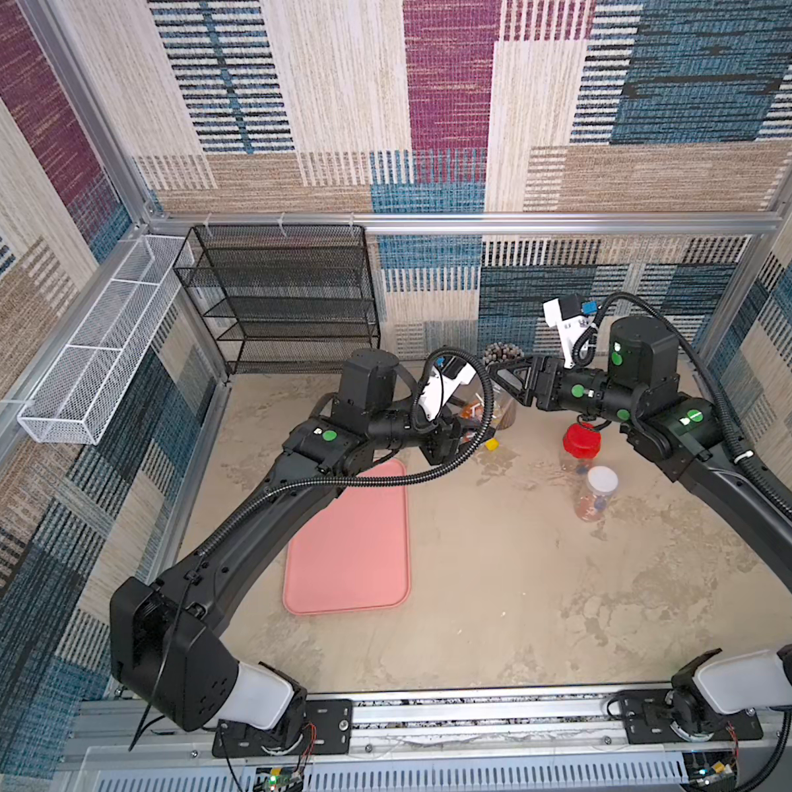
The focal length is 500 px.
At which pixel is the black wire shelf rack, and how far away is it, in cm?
(270, 296), 111.5 cm
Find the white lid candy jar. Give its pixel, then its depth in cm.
(592, 507), 93.8 cm
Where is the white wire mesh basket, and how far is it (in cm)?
(75, 404), 71.3 cm
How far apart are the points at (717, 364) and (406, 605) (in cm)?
92.8
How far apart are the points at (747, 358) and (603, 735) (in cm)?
81.7
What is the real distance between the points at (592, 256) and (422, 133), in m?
0.434
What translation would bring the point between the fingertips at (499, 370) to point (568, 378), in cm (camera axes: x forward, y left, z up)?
-7.9, -7.6, -1.6
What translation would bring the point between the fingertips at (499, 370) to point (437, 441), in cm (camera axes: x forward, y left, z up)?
-5.2, 8.4, -9.4
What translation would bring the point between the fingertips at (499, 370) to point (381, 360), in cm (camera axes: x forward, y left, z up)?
-10.1, 15.0, 0.3
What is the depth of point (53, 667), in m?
0.729
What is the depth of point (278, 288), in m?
1.105
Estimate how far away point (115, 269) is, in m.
0.843
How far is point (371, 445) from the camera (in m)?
0.579
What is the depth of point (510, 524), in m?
0.961
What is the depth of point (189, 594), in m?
0.425
